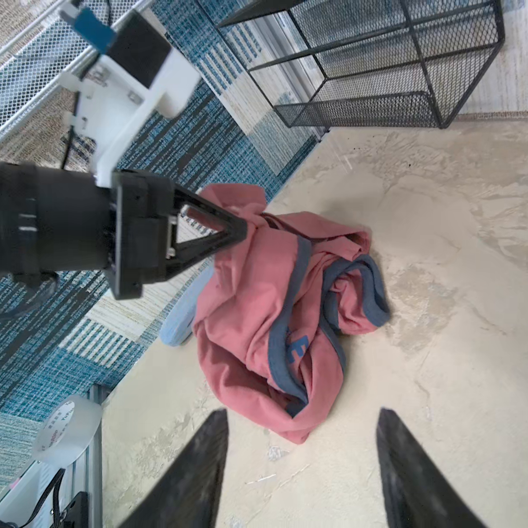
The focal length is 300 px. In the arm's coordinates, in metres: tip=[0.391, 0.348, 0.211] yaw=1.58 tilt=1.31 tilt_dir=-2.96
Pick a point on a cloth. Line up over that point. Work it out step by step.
Cloth: pixel (294, 288)
Spot straight below the gripper: (448, 511)
Offset right in the picture ≈ -0.069 m
Offset up in the picture ≈ 0.154 m
Picture right, in the arm's axes = (cos(yaw), sin(yaw)) = (cos(1.58), sin(1.58)) = (-0.009, 1.000)
Picture up, in the arm's axes = (-sin(yaw), cos(yaw)) = (-1.000, -0.009)
Move = offset right * picture right + offset up * picture up = -0.069 * (-0.009, 1.000) + 0.154 * (-1.000, -0.009) = (-0.153, -0.070) m
New position = tip + move = (0.391, 0.348) + (-0.153, -0.070) = (0.238, 0.278) m
Length of the move = sqrt((-0.153)^2 + (-0.070)^2) = 0.168 m
Lined up before the move (within 0.02 m)? 0.168 >= 0.02, so no
